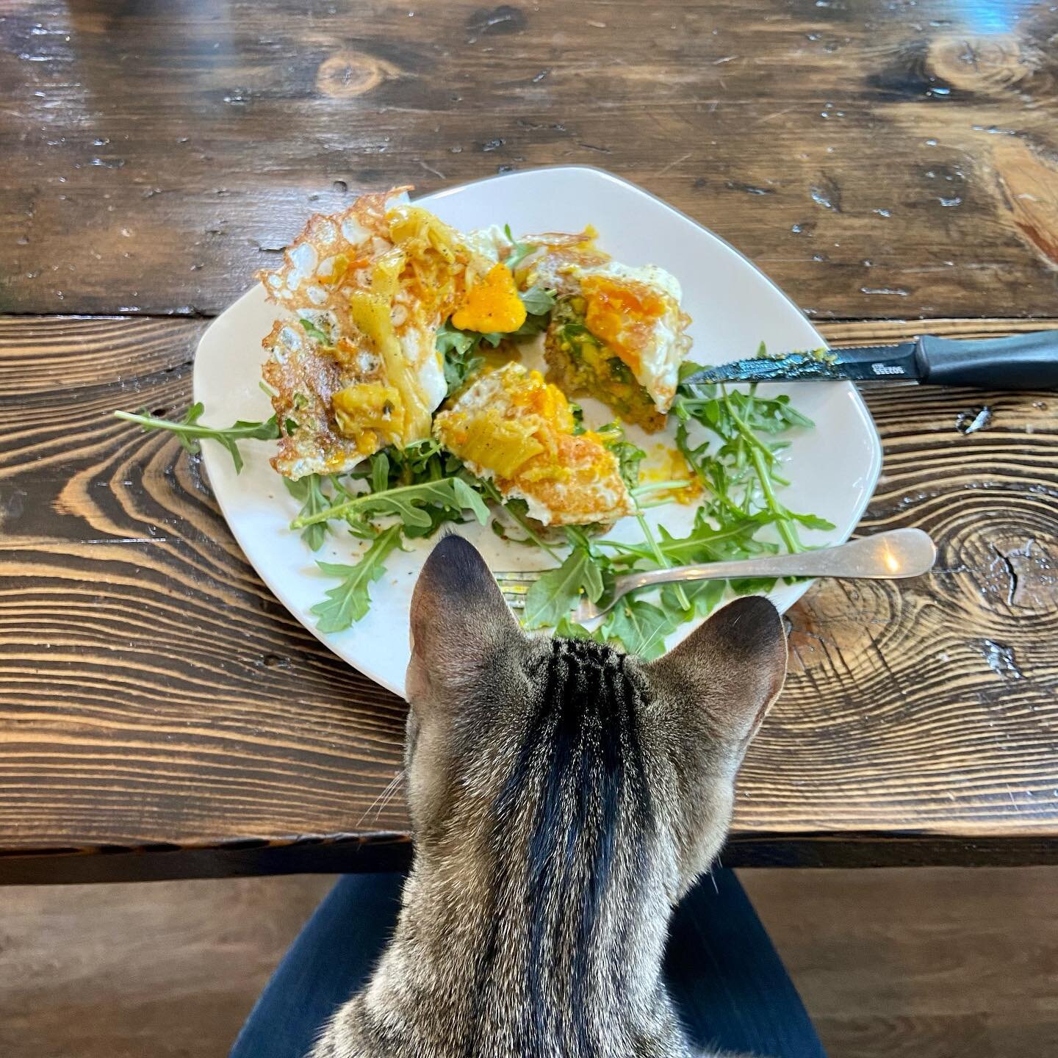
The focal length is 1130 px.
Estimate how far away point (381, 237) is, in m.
0.445
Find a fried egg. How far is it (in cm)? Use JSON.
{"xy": [374, 328], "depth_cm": 43.2}
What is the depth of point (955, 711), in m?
0.434
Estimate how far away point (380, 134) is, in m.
0.515
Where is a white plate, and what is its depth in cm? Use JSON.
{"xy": [623, 235], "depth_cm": 47.7}
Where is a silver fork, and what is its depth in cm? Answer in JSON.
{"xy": [804, 564], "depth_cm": 42.4}
